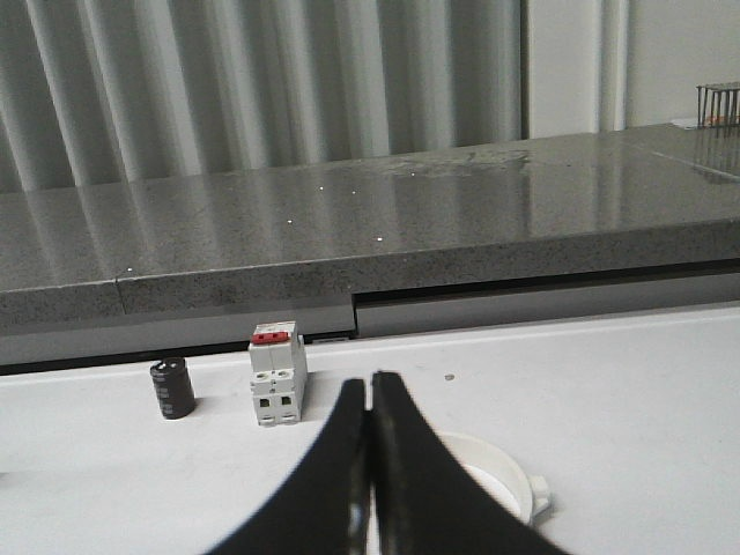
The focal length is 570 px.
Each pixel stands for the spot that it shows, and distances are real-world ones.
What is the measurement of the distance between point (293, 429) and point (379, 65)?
73.2 centimetres

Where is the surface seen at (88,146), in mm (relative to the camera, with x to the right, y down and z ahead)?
(-524, -222, 1082)

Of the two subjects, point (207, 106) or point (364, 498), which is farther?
point (207, 106)

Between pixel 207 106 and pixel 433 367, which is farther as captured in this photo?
pixel 207 106

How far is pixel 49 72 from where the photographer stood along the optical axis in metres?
1.02

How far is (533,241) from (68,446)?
0.45m

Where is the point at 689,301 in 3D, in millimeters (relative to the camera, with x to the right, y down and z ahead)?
(336, 39, 598)

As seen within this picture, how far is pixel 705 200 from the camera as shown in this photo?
620 millimetres

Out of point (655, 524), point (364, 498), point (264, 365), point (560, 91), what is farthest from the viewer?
point (560, 91)

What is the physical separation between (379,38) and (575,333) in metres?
0.65

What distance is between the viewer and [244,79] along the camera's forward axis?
1024 mm

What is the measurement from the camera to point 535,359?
529mm

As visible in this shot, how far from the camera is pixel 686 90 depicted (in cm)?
109.6

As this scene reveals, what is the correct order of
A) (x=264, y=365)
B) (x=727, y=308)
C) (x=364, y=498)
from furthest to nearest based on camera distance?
(x=727, y=308), (x=264, y=365), (x=364, y=498)

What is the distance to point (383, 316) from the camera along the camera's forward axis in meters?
0.61

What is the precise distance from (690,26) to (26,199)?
1246mm

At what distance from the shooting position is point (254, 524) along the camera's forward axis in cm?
6.7

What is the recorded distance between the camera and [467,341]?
0.57 metres

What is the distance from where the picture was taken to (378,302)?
611 mm

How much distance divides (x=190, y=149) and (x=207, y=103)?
91 millimetres

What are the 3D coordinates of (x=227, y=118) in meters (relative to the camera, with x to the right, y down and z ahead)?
(-0.263, -0.274, 1.078)

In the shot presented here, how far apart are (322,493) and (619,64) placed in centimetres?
115.8

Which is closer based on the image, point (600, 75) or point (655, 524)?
point (655, 524)
